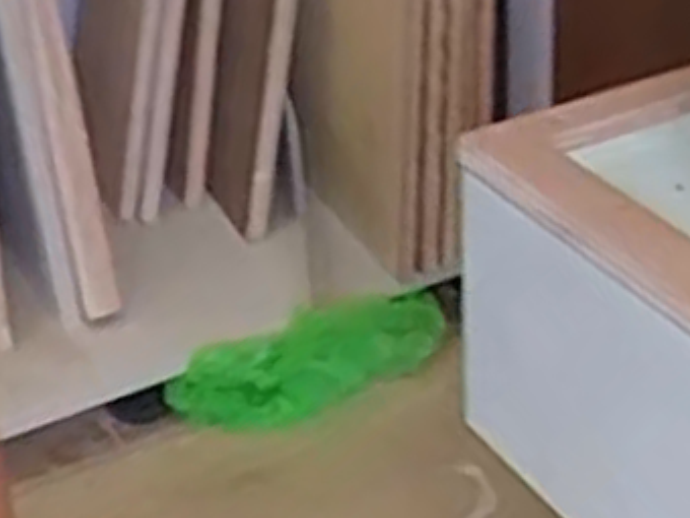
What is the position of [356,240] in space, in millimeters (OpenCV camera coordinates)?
(13, -20, 1535)

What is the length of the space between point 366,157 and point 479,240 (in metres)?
0.649

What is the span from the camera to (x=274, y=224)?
160.0 cm

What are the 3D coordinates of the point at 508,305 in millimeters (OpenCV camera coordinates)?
(98, 28, 829)

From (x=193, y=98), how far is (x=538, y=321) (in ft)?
3.005

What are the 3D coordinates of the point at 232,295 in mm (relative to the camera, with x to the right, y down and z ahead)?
(-130, 42, 1630)

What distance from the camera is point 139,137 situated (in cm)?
163.6

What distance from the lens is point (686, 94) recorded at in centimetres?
88.4

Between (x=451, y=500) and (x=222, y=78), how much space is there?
57.0cm

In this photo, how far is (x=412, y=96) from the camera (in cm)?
143.7

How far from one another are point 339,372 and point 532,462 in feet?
2.140

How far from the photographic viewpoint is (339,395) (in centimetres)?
151.6

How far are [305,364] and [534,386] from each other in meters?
0.663

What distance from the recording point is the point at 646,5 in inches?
51.05

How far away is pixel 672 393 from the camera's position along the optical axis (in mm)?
689

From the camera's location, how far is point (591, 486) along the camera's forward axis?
78.2 centimetres

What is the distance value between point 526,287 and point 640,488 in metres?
0.138

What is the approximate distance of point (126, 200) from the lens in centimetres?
164.8
